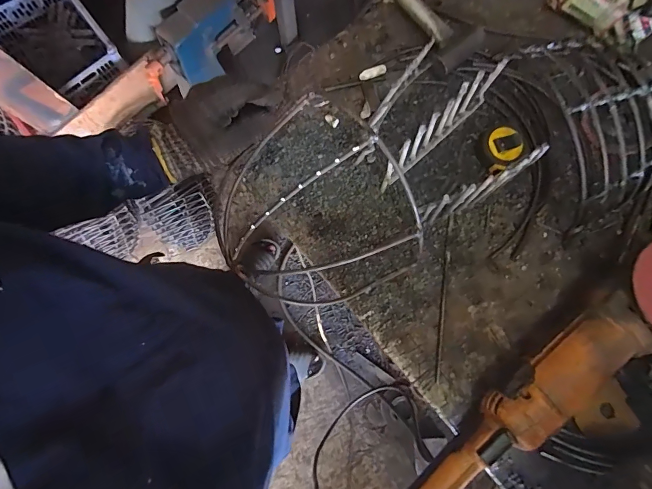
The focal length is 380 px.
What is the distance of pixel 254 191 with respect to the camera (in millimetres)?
466

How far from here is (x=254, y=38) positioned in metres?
1.440

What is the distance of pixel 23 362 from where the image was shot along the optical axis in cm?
19.9

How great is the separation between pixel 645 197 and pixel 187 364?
0.550 m

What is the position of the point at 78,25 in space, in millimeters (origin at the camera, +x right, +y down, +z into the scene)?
(-887, -788, 1331)

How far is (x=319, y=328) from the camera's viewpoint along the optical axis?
1.271 m

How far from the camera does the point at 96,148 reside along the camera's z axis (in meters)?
0.390

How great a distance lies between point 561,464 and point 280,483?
1.036m

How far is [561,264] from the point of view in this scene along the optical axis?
0.462m

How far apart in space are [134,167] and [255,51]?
127.2cm

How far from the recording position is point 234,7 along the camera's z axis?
1083 mm

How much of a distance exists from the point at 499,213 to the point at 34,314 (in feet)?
1.523

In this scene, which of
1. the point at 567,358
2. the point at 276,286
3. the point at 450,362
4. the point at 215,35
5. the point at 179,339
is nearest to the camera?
the point at 179,339

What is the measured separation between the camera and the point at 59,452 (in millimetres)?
192

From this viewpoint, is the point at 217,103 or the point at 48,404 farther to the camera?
the point at 217,103

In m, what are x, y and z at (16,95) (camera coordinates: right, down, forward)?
(-0.837, -0.403, 1.008)

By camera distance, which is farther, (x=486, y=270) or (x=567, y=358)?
(x=486, y=270)

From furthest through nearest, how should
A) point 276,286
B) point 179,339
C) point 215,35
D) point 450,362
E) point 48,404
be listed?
point 276,286 → point 215,35 → point 450,362 → point 179,339 → point 48,404

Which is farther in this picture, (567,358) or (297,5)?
(297,5)

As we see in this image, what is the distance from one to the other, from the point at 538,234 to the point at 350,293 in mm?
243

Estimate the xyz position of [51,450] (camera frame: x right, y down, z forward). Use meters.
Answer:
(-0.135, 0.101, 0.189)

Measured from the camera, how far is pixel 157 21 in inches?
42.80

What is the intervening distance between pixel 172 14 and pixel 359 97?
2.811ft
